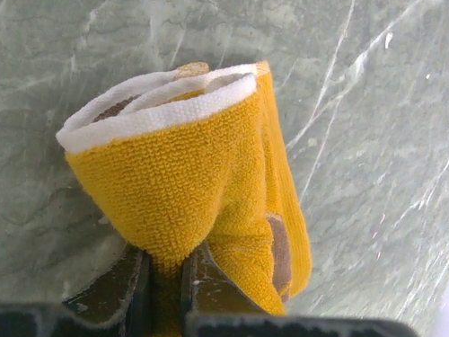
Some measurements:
distance camera the yellow towel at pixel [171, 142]
4.2 inches.

